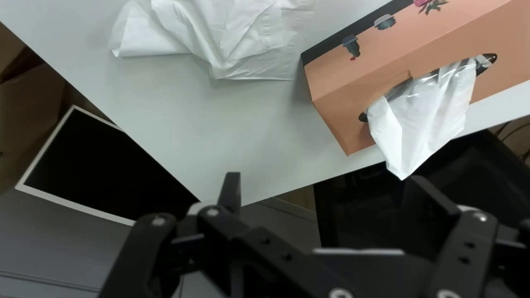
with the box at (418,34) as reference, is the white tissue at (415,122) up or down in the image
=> down
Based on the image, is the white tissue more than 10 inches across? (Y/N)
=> N
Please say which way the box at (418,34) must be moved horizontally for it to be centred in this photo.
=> left
